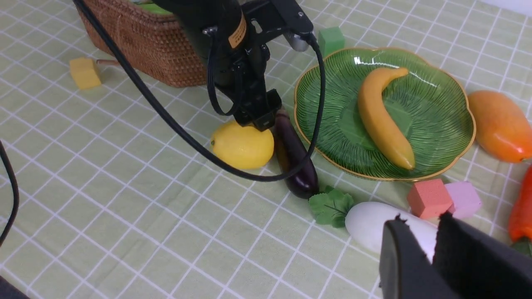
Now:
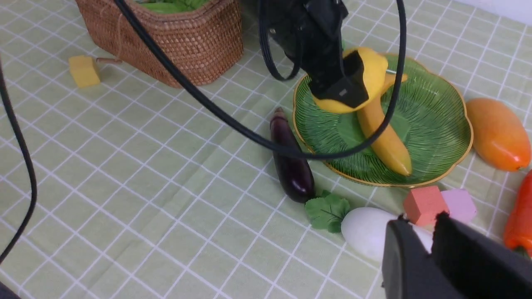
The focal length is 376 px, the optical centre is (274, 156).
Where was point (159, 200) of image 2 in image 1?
[163, 199]
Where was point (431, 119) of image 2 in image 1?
[433, 113]
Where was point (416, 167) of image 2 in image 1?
[419, 161]
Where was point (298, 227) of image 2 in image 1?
[302, 223]
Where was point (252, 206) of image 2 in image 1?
[255, 203]
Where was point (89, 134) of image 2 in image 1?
[92, 136]
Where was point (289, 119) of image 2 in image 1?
[291, 116]
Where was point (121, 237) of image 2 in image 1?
[127, 236]
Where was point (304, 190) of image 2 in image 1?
[307, 186]
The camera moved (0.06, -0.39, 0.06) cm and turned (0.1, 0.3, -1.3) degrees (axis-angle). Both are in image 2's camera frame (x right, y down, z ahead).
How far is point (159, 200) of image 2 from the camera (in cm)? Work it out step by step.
Same point in image 1: (163, 199)
Lens distortion: small
With the camera's turn undone = (163, 199) rotated by (-0.1, -0.3, 1.3) degrees = (160, 197)
Shift in y = 197 − 200 = -3 px, too small to triangulate
Depth by eye ≈ 49.4 cm
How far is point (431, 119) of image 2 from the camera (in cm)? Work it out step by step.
Same point in image 1: (433, 113)
Lens distortion: small
With the camera's turn undone = (433, 113) rotated by (-0.1, -0.3, 1.3) degrees = (432, 117)
Shift in y = 117 − 119 = -2 px, too small to triangulate
Depth by eye ≈ 56.9 cm
